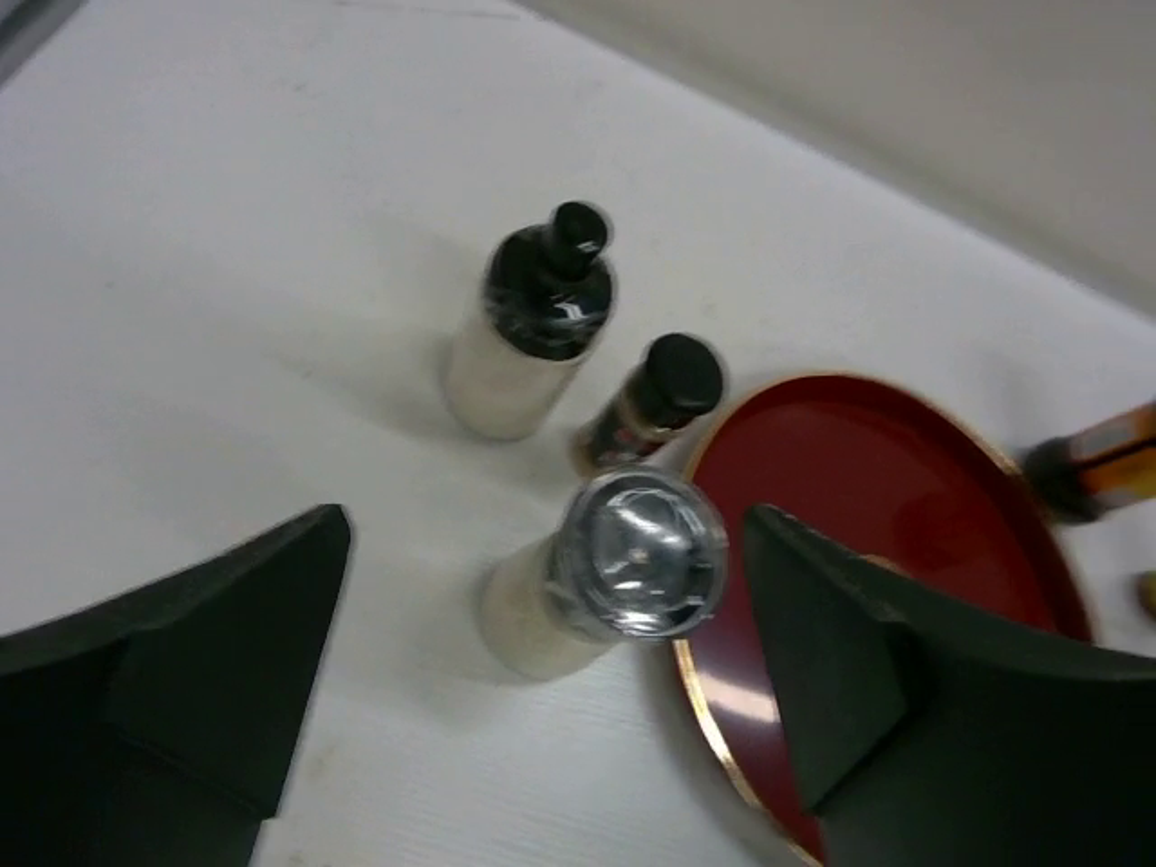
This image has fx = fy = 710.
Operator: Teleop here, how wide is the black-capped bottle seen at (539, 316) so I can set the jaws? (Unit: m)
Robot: Maybe 0.054 metres.
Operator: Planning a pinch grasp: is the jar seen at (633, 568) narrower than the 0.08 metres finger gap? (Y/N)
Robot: Y
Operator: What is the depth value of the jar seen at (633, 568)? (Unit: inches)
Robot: Looks like 9.2 inches.
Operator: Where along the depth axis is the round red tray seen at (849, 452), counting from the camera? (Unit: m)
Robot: 0.460 metres or so.
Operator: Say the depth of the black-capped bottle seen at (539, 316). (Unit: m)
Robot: The depth is 0.291 metres.
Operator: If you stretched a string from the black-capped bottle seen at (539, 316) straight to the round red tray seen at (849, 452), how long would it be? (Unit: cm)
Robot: Close to 26.6 centimetres.
